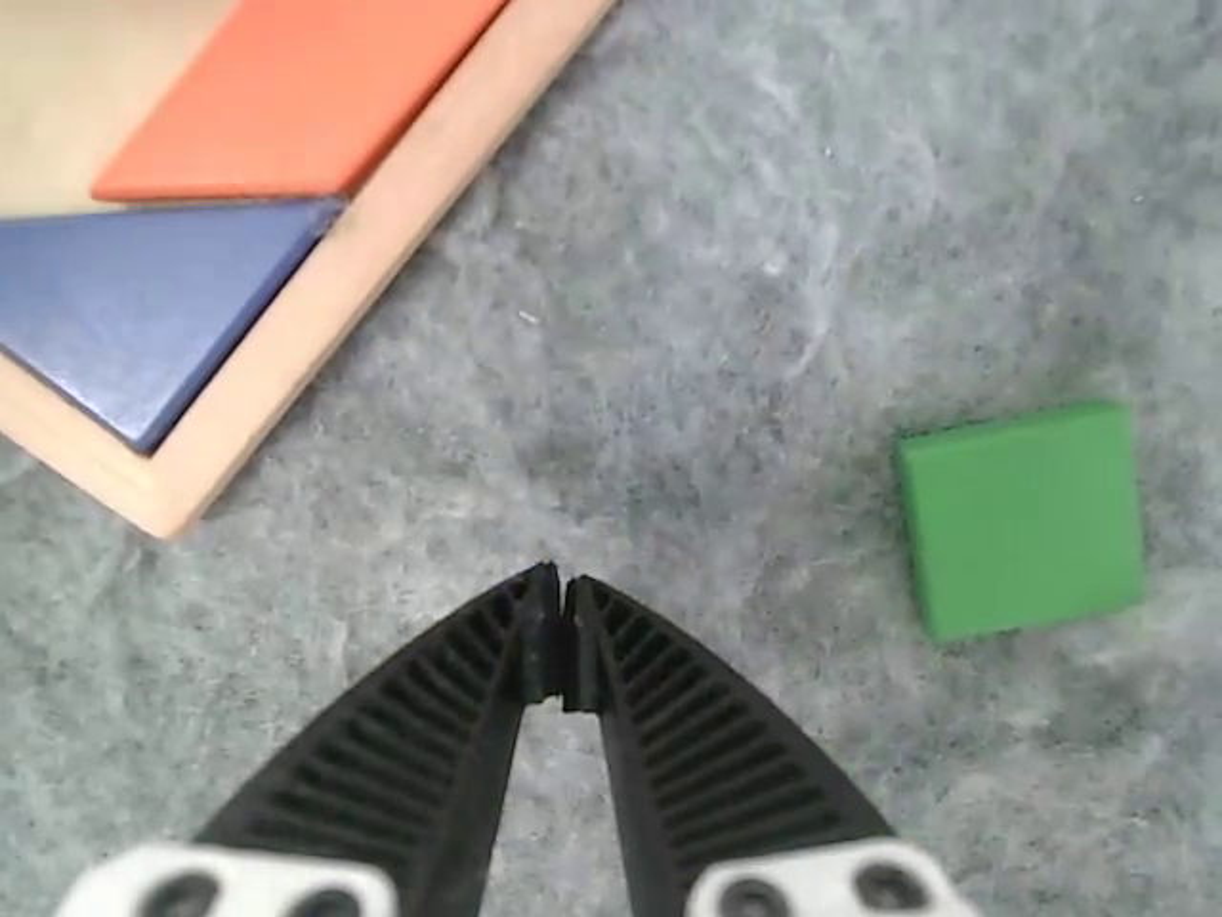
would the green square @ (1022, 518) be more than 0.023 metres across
yep
